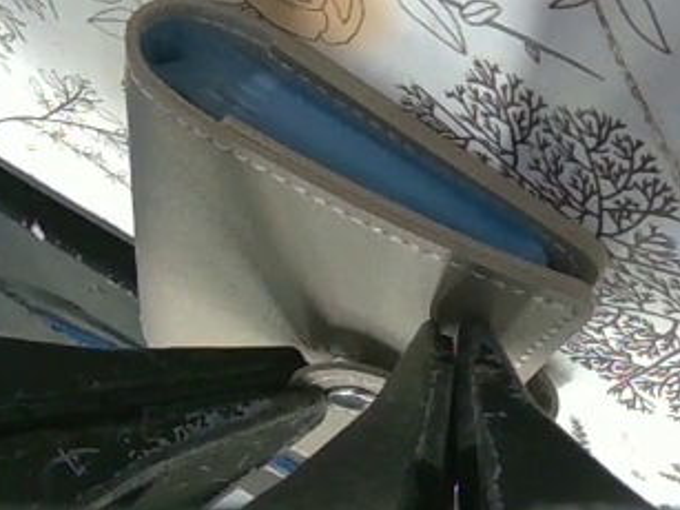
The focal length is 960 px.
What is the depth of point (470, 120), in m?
0.131
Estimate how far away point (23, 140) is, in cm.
22.3
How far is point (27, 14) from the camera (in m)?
0.176
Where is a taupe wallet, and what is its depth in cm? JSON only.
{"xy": [280, 260], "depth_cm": 15.2}
